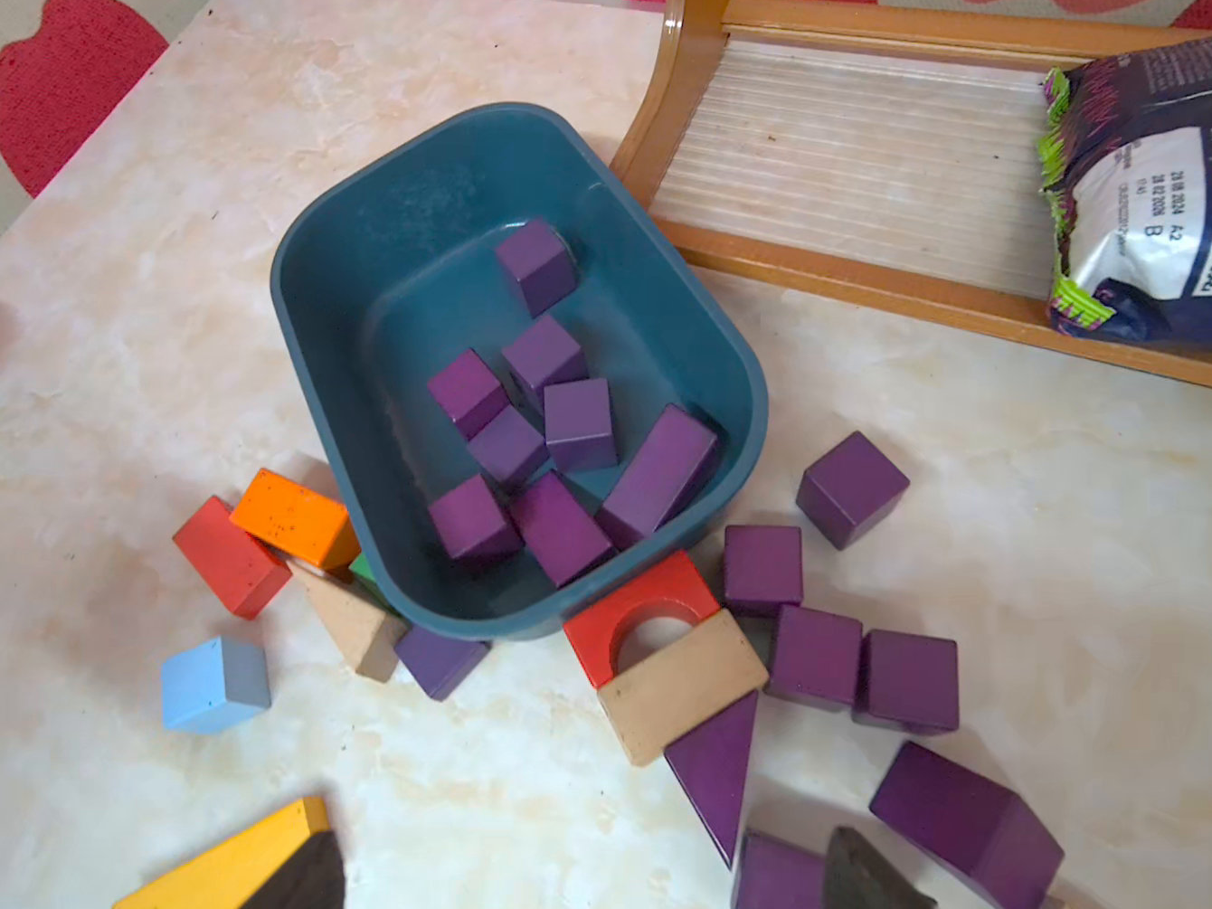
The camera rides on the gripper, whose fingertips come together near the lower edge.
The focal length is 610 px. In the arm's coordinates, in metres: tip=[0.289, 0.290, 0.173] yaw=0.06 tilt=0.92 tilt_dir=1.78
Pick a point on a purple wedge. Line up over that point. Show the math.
Purple wedge: pixel (776, 877)
Where the gripper would land: (653, 846)
Gap right in the picture ≈ 0.042 m
Gap up in the picture ≈ -0.008 m
Picture right, in the arm's axes = (cos(yaw), sin(yaw)) = (cos(0.06), sin(0.06)) = (0.998, 0.060)
Picture up, in the arm's axes = (-sin(yaw), cos(yaw)) = (-0.060, 0.998)
Move = gap right × picture right + gap up × picture up = 0.042 × (0.998, 0.060) + (-0.008) × (-0.060, 0.998) = (0.042, -0.005) m
Target = tip + move = (0.289, 0.290) + (0.042, -0.005) = (0.331, 0.285) m
Length of the move = √(0.042² + (-0.005)²) = 0.042 m
Lined up to begin with (within 0.02 m)? 0.042 ≥ 0.02, so no
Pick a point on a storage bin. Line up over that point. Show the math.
Storage bin: pixel (417, 233)
Where the gripper would land: (653, 846)
Gap right in the picture ≈ -0.120 m
Gap up in the picture ≈ 0.290 m
Picture right, in the arm's axes = (cos(yaw), sin(yaw)) = (cos(0.06), sin(0.06)) = (0.998, 0.060)
Picture up, in the arm's axes = (-sin(yaw), cos(yaw)) = (-0.060, 0.998)
Move = gap right × picture right + gap up × picture up = -0.120 × (0.998, 0.060) + 0.290 × (-0.060, 0.998) = (-0.137, 0.282) m
Target = tip + move = (0.289, 0.290) + (-0.137, 0.282) = (0.152, 0.572) m
Length of the move = √((-0.137)² + 0.282²) = 0.314 m
Lined up to begin with (within 0.02 m)? 0.314 ≥ 0.02, so no
